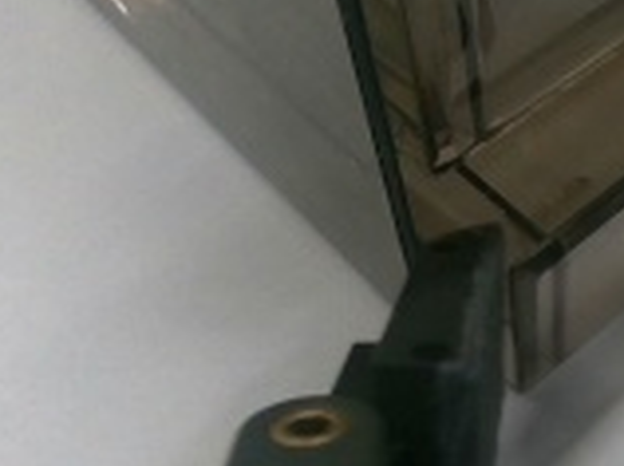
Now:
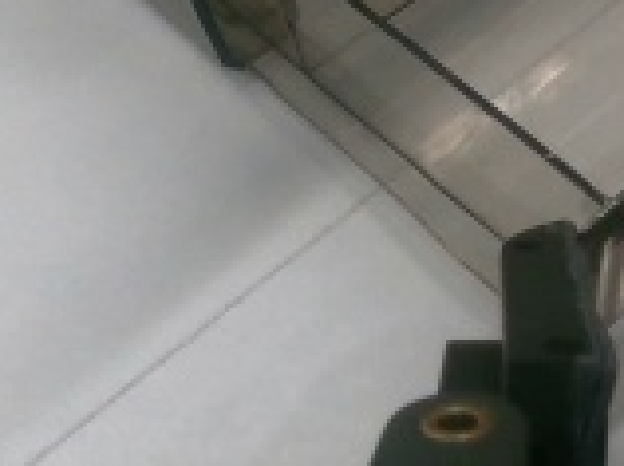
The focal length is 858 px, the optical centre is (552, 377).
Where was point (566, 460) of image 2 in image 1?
on the gripper
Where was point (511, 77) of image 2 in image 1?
out of view
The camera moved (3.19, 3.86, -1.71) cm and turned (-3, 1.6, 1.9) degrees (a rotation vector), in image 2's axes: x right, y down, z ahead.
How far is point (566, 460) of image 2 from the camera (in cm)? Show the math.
Same point in image 1: it moves with the camera, so can't triangulate
Depth by eye ~ 7.9 cm
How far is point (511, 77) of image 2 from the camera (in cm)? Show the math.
Same point in image 1: out of view, so can't triangulate
Depth by eye ~ 14.2 cm
